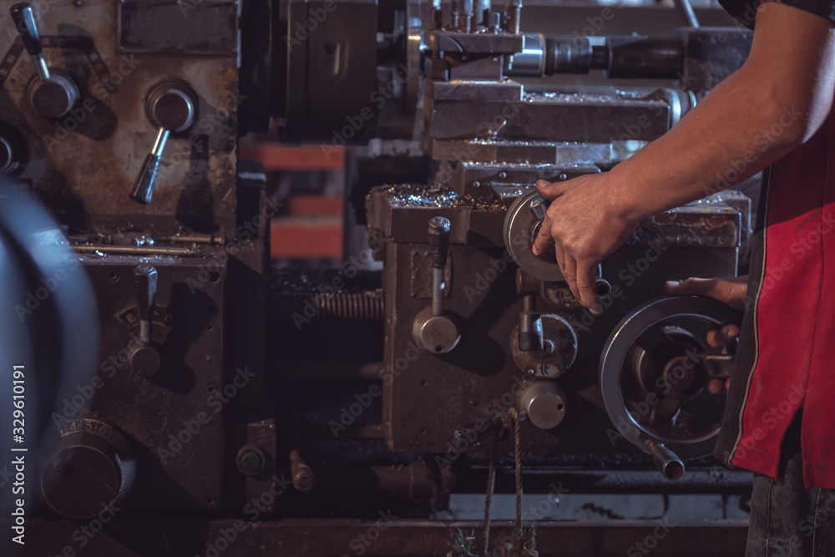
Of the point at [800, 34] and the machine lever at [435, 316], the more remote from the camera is the machine lever at [435, 316].
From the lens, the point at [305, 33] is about 1.52m away.
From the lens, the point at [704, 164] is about 1.10m away.
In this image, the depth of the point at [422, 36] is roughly 1.60m.
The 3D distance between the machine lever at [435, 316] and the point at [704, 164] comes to 0.41m.
